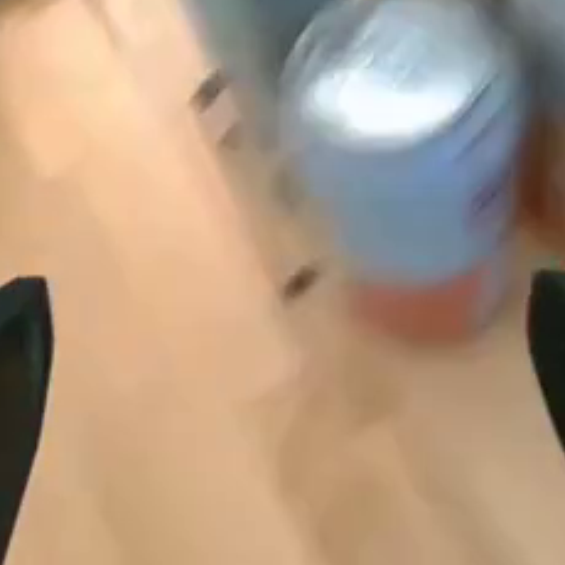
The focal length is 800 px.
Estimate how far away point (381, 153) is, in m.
0.202
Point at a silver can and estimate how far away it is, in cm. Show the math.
Position in the image: (404, 77)
Edge pixels: (287, 155), (515, 164)
Span in the image = sqrt((515 - 287)^2 + (164 - 155)^2) = 228 px
True span ≈ 6.3 cm
Distance = focal length * true span / span in the image = 800 * 6.3 / 228 = 22.1 cm
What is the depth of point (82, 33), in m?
0.694
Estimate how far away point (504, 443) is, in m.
0.401
